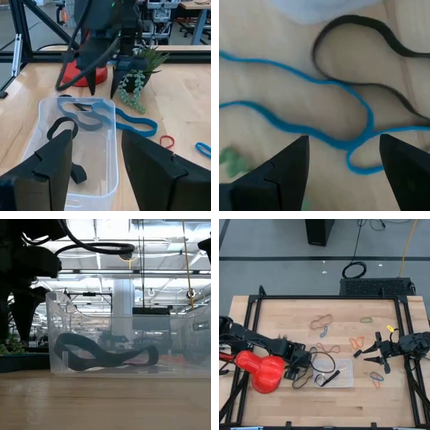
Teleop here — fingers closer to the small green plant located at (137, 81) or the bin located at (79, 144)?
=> the bin
